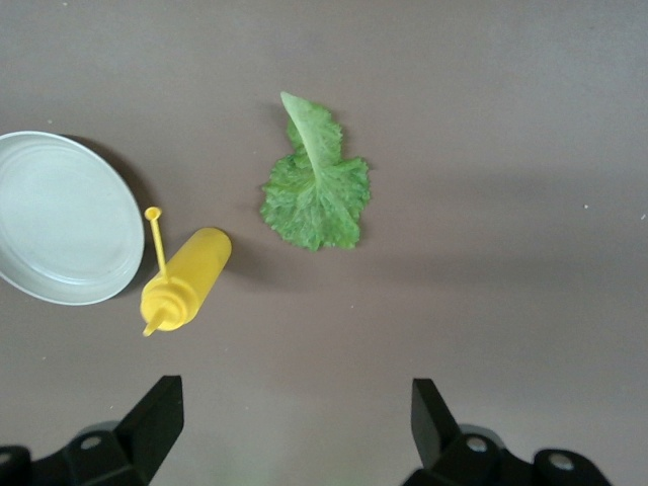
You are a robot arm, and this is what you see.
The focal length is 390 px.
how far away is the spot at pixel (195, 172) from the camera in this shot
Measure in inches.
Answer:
It's 16.8in away.
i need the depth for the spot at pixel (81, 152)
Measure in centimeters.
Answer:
The depth is 40.9cm.
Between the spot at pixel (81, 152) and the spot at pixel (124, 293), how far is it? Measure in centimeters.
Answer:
~17.3cm
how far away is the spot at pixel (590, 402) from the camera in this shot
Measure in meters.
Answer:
About 0.514m from the camera.
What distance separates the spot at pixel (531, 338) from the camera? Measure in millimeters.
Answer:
Approximately 484mm.
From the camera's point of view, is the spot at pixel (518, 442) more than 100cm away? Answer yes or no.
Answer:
no
